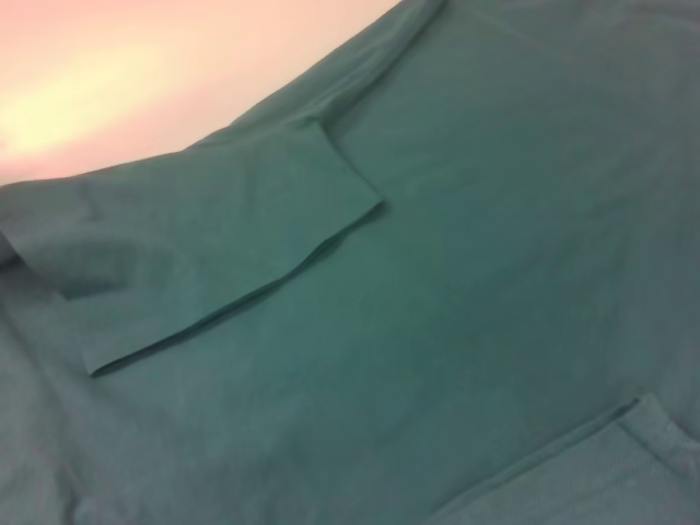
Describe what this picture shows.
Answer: A close view of a dull green-blue garment, with a sleeve-like piece folded over it, lying on a pale surface with a pinkish glow.
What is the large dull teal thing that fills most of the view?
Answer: It's a piece of fabric clothing that looks like a shirt.
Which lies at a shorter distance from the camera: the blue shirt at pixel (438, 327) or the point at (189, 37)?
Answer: the blue shirt at pixel (438, 327)
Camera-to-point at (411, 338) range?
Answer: 13.3 in
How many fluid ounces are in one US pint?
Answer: 16 fluid ounces
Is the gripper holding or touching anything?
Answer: No gripper is visible
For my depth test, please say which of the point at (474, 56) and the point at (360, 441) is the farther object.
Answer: the point at (474, 56)
